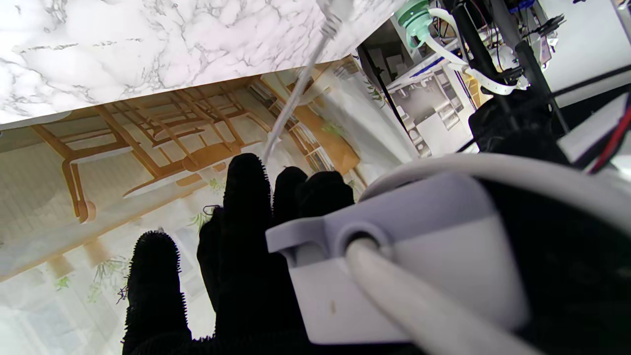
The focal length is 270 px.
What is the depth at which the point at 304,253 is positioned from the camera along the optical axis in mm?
67

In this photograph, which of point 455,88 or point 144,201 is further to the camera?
point 455,88

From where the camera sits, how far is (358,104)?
129.0 centimetres

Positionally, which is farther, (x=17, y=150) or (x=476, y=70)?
(x=476, y=70)

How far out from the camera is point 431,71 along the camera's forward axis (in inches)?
112.40

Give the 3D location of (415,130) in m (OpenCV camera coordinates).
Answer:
(0.943, -0.437, 2.381)

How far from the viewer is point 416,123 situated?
7.986 ft

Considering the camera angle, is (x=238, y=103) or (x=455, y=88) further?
(x=455, y=88)

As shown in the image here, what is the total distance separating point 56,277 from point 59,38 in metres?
0.428

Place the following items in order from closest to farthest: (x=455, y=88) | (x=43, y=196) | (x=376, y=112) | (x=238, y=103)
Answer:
(x=43, y=196)
(x=238, y=103)
(x=376, y=112)
(x=455, y=88)

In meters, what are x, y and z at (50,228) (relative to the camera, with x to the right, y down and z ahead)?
(-0.493, 0.092, 0.506)

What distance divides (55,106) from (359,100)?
113.8cm

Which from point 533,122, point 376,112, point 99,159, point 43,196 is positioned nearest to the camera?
point 43,196

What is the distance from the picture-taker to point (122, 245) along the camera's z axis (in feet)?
1.809

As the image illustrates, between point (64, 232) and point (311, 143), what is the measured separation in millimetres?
732

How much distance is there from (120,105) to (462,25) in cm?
98.3

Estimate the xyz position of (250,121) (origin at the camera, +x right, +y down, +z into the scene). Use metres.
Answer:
(-0.198, -0.202, 0.918)

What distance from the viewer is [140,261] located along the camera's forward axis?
0.116m

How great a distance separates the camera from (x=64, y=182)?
1.822 feet

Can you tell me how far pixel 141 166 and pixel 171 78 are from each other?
11.56 inches

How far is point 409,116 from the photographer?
242.8 cm

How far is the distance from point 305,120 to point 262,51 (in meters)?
0.540

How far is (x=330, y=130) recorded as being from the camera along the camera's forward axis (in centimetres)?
111.8
